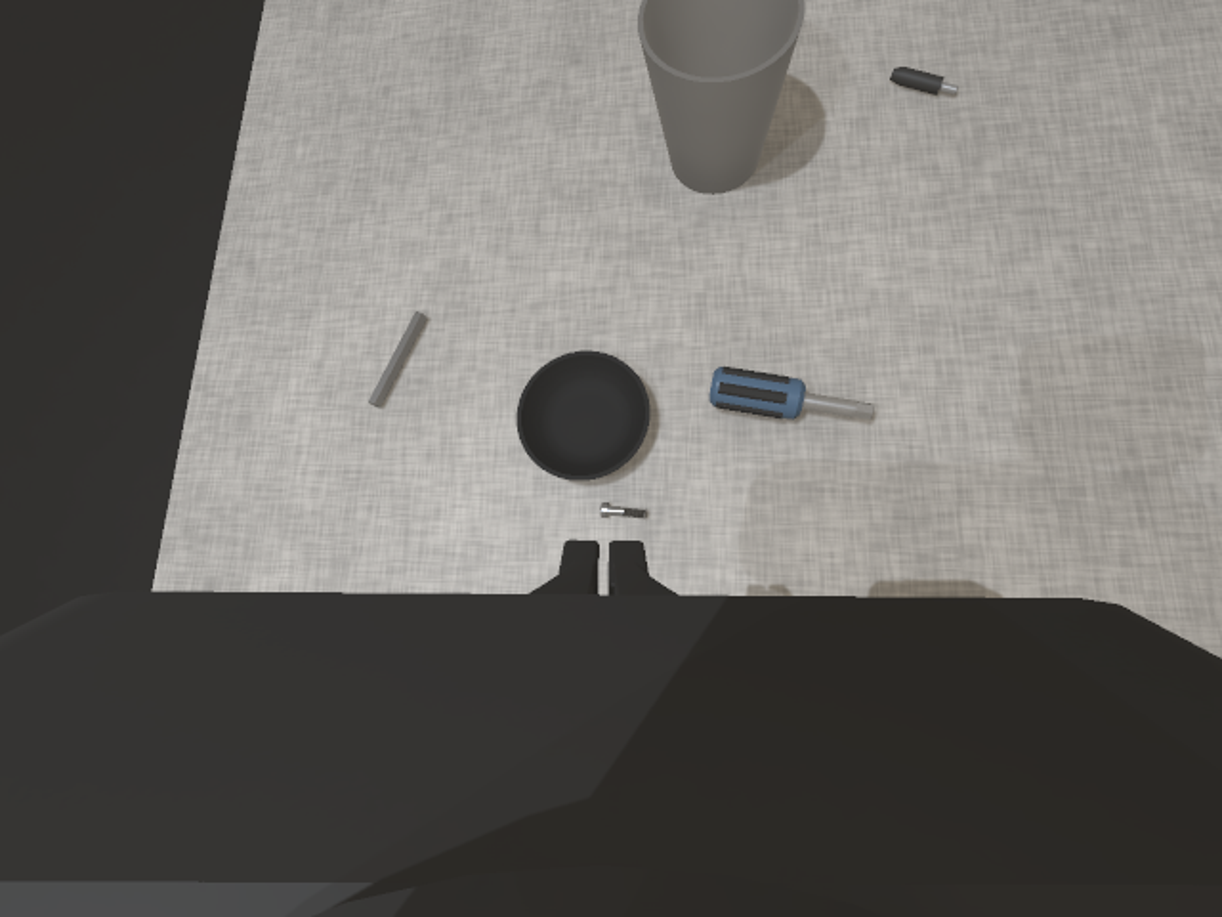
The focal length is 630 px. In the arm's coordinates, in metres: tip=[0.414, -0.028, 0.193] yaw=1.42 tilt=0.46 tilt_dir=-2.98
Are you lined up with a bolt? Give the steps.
Bolt: at (621, 511)
Going straight down, the gripper lands at: (660, 592)
Gap right in the picture ~ -0.022 m
Gap up in the picture ~ 0.048 m
Picture right, in the arm's axes = (cos(yaw), sin(yaw)) = (cos(1.42), sin(1.42)) = (0.150, 0.989)
Picture up, in the arm's axes = (-sin(yaw), cos(yaw)) = (-0.989, 0.150)
Move = gap right * picture right + gap up * picture up = -0.022 * (0.150, 0.989) + 0.048 * (-0.989, 0.150) = (-0.051, -0.015) m
Goal = tip + move = (0.414, -0.028) + (-0.051, -0.015) = (0.363, -0.043) m
Distance to move = sqrt((-0.051)**2 + (-0.015)**2) = 0.053 m
Lined up (within 0.02 m)? 0.053 >= 0.02, so no
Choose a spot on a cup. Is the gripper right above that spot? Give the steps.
Cup: at (724, 107)
Going straight down, the gripper lands at: (660, 592)
Gap right in the picture ~ 0.043 m
Gap up in the picture ~ 0.256 m
Picture right, in the arm's axes = (cos(yaw), sin(yaw)) = (cos(1.42), sin(1.42)) = (0.150, 0.989)
Picture up, in the arm's axes = (-sin(yaw), cos(yaw)) = (-0.989, 0.150)
Move = gap right * picture right + gap up * picture up = 0.043 * (0.150, 0.989) + 0.256 * (-0.989, 0.150) = (-0.247, 0.081) m
Goal = tip + move = (0.414, -0.028) + (-0.247, 0.081) = (0.167, 0.053) m
Distance to move = sqrt((-0.247)**2 + 0.081**2) = 0.260 m
Lined up (within 0.02 m)? 0.260 >= 0.02, so no
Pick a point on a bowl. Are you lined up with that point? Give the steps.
Bowl: at (583, 415)
Going straight down, the gripper lands at: (660, 592)
Gap right in the picture ~ -0.048 m
Gap up in the picture ~ 0.111 m
Picture right, in the arm's axes = (cos(yaw), sin(yaw)) = (cos(1.42), sin(1.42)) = (0.150, 0.989)
Picture up, in the arm's axes = (-sin(yaw), cos(yaw)) = (-0.989, 0.150)
Move = gap right * picture right + gap up * picture up = -0.048 * (0.150, 0.989) + 0.111 * (-0.989, 0.150) = (-0.117, -0.031) m
Goal = tip + move = (0.414, -0.028) + (-0.117, -0.031) = (0.297, -0.059) m
Distance to move = sqrt((-0.117)**2 + (-0.031)**2) = 0.121 m
Lined up (within 0.02 m)? 0.121 >= 0.02, so no
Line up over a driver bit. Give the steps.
Driver bit: at (398, 360)
Going straight down, the gripper lands at: (660, 592)
Gap right in the picture ~ -0.175 m
Gap up in the picture ~ 0.153 m
Picture right, in the arm's axes = (cos(yaw), sin(yaw)) = (cos(1.42), sin(1.42)) = (0.150, 0.989)
Picture up, in the arm's axes = (-sin(yaw), cos(yaw)) = (-0.989, 0.150)
Move = gap right * picture right + gap up * picture up = -0.175 * (0.150, 0.989) + 0.153 * (-0.989, 0.150) = (-0.178, -0.150) m
Goal = tip + move = (0.414, -0.028) + (-0.178, -0.150) = (0.236, -0.178) m
Distance to move = sqrt((-0.178)**2 + (-0.150)**2) = 0.233 m
Lined up to begin with (within 0.02 m)? 0.233 >= 0.02, so no
